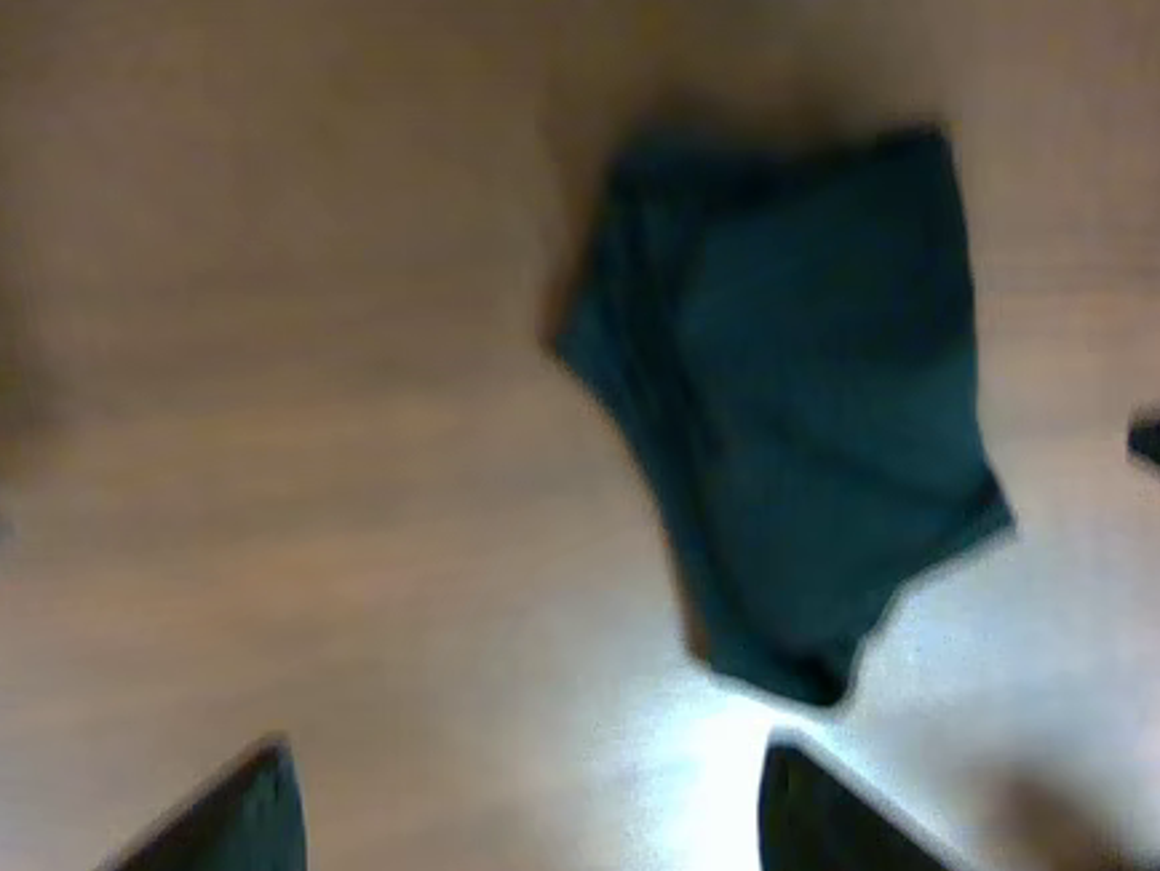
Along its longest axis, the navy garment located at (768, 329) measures 228mm.
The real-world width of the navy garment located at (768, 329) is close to 144mm.
